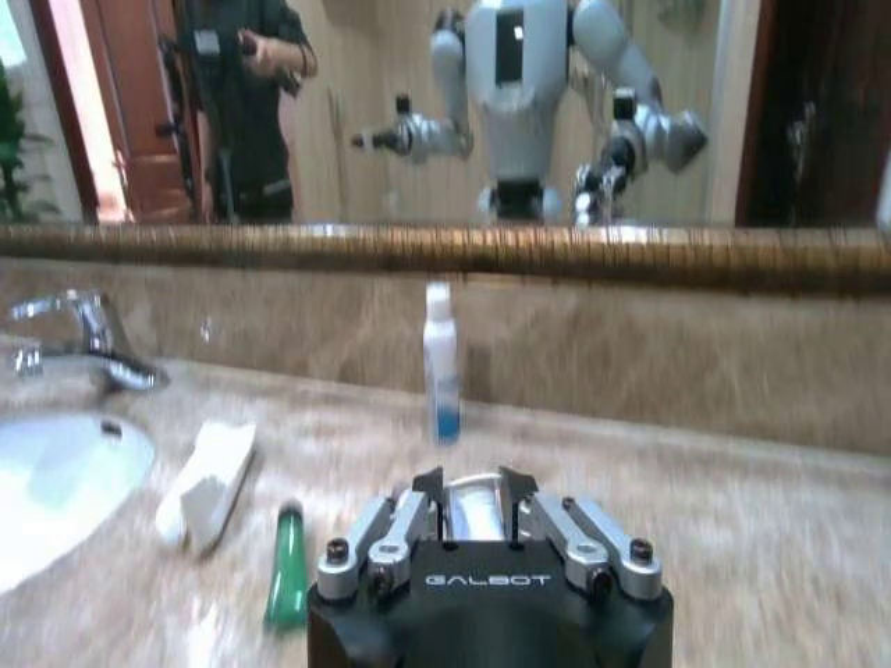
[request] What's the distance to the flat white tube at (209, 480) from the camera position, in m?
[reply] Roughly 0.424 metres.
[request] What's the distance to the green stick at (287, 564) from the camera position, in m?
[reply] Roughly 0.382 metres.
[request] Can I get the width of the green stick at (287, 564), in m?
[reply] Best guess: 0.028 metres.
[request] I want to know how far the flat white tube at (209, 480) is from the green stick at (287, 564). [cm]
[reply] About 10.7 centimetres.
